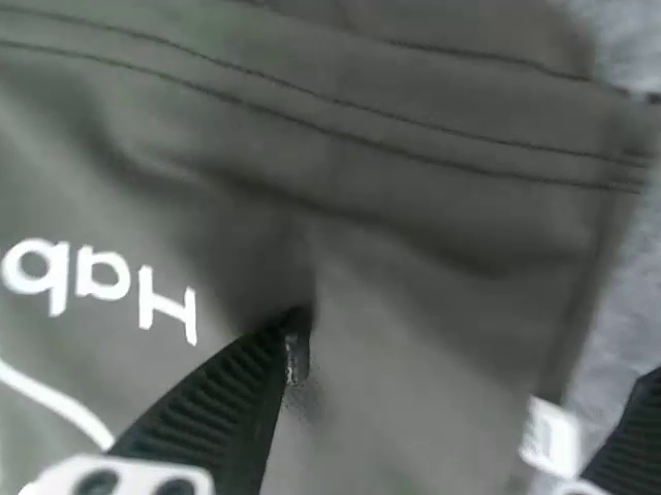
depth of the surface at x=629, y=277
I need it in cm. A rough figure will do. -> 13 centimeters.
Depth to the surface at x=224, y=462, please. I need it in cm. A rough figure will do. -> 8 centimeters.
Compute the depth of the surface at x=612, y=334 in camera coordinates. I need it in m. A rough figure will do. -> 0.14 meters.
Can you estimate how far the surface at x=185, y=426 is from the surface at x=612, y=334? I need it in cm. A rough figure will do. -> 12 centimeters.
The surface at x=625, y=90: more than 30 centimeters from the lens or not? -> No.
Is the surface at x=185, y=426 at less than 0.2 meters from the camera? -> Yes.
